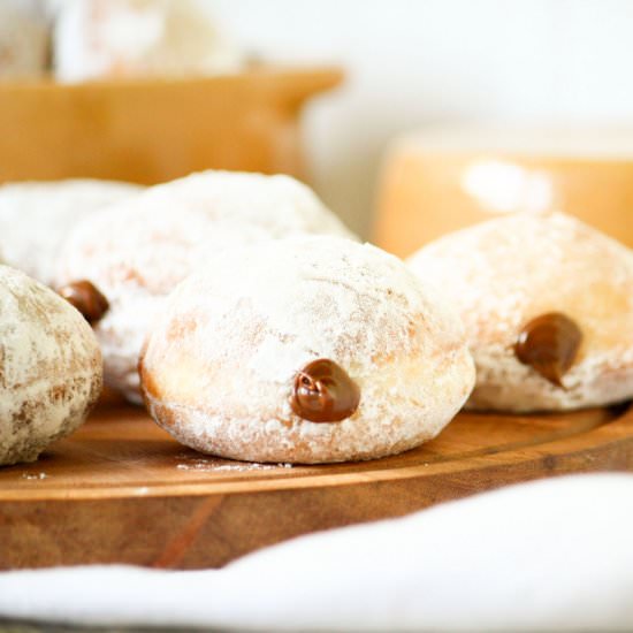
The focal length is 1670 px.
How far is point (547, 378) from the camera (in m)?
0.473
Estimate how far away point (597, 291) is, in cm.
48.4
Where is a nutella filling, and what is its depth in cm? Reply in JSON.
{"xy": [549, 345], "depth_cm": 46.8}
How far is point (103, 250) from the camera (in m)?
0.501
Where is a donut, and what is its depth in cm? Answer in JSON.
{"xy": [305, 356], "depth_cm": 41.5}
